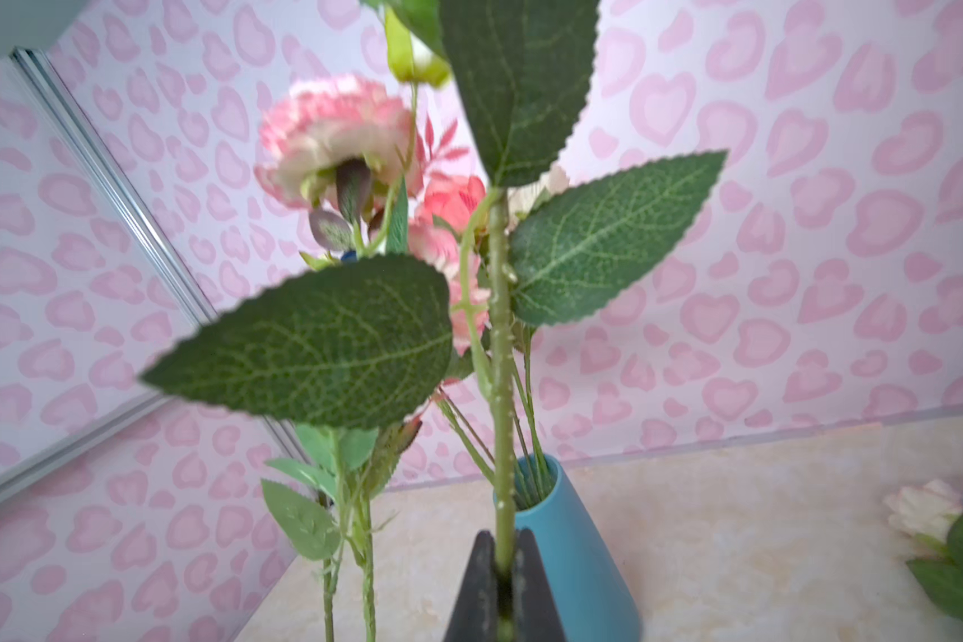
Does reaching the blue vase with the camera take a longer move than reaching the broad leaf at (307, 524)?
Yes.
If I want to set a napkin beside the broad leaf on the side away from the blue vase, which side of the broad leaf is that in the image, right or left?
Left.
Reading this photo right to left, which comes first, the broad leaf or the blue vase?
The blue vase.
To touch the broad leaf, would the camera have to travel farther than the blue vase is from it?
No.
